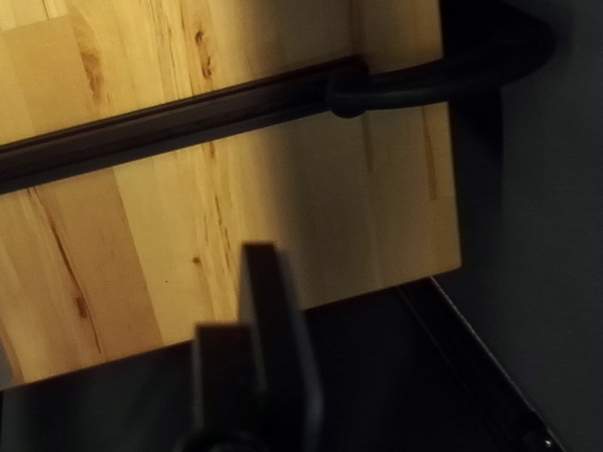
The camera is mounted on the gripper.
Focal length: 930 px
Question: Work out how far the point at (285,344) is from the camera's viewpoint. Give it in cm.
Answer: Around 11.6 cm.

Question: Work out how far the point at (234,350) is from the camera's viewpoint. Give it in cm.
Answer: It's roughly 12.7 cm from the lens.

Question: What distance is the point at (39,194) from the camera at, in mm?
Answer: Estimated at 507 mm.

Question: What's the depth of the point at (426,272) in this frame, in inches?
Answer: 23.3 in or so.

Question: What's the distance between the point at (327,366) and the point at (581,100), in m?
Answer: roughly 0.380 m

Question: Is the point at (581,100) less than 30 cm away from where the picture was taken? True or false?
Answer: False.

